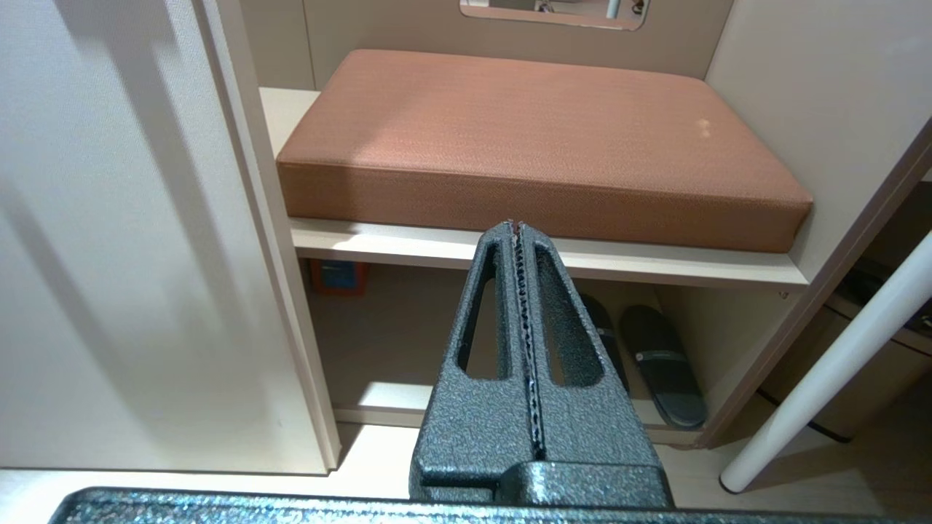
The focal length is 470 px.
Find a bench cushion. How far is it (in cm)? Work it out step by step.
Location: (445, 140)
Endpoints: (295, 129), (784, 166)
Span in pixels = √((784 - 295)² + (166 - 129)²) = 490 px
Physical span ≈ 66.9 cm
Distance from the camera = focal length · physical span / span in pixels = 470 · 66.9 / 490 = 64.2 cm
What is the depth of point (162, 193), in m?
0.433
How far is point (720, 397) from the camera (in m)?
0.801
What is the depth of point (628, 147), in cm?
64.3
